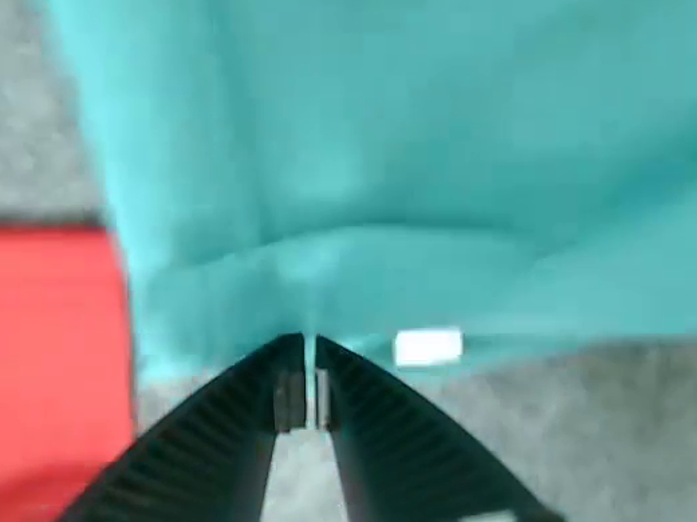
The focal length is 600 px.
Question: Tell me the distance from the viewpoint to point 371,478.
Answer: 92 mm

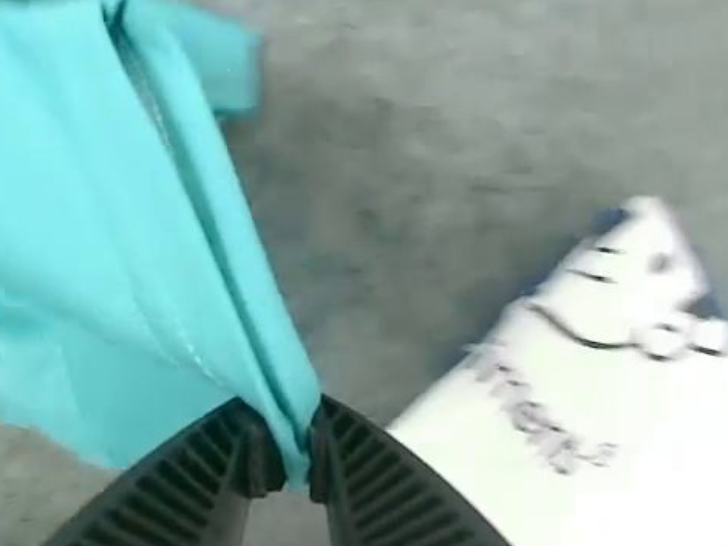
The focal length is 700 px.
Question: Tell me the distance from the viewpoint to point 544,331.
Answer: 275 mm

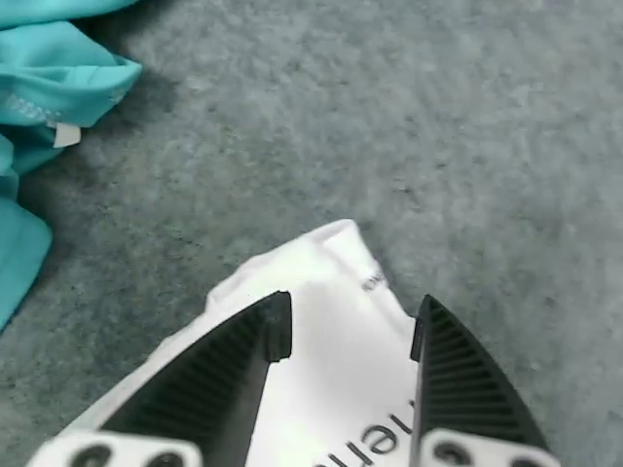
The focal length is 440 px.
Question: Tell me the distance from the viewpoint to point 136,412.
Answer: 82 mm

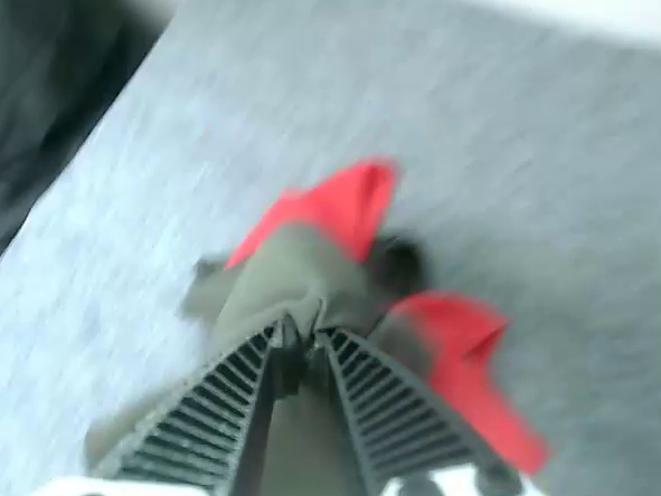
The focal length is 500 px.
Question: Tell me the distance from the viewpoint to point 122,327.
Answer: 358 mm

